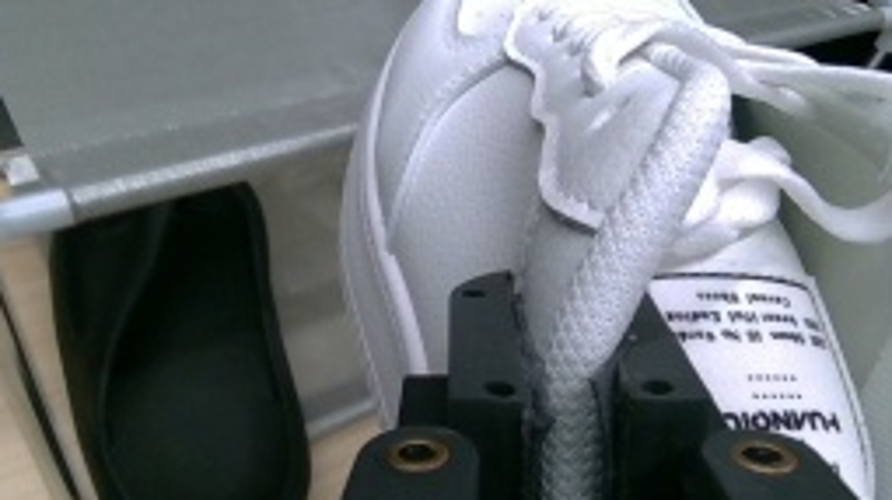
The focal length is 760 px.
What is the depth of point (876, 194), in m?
0.121
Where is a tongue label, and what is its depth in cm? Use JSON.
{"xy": [750, 323], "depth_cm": 10.8}
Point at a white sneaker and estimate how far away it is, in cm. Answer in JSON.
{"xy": [554, 162], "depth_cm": 12.7}
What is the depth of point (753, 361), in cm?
10.2
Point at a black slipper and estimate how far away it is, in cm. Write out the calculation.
Pixel: (187, 417)
Edges: (70, 405), (286, 361)
Size in pixels = √((286 − 70)² + (405 − 361)²) = 220 px
Real size ≈ 9.6 cm
Depth = focal length × real size ÷ size in pixels = 760 × 9.6 ÷ 220 = 33.2 cm
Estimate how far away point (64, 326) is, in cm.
37.0
